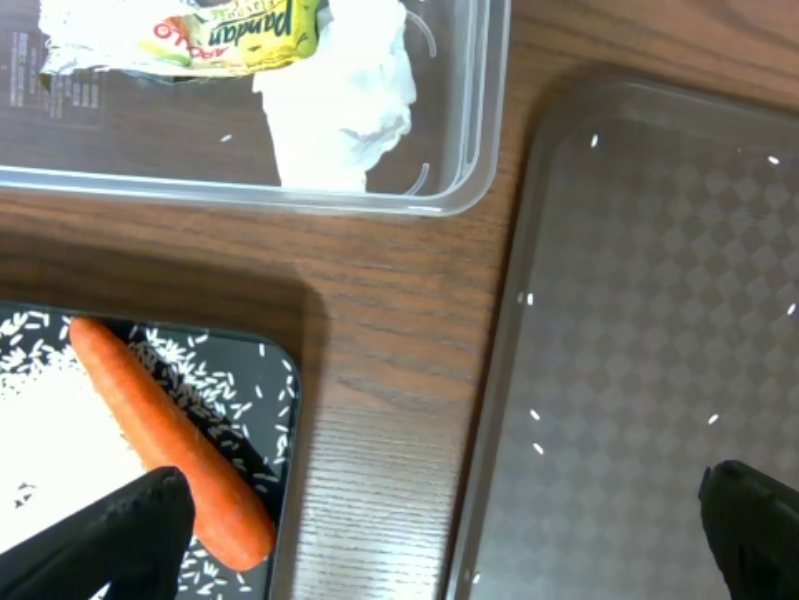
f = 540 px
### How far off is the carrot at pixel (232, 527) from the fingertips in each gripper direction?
Left by 9.8 cm / down by 12.9 cm / forward by 10.4 cm

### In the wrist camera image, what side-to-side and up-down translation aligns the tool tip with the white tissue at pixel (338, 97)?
Left by 5.0 cm / up by 4.7 cm

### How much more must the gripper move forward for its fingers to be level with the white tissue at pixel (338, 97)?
19.1 cm

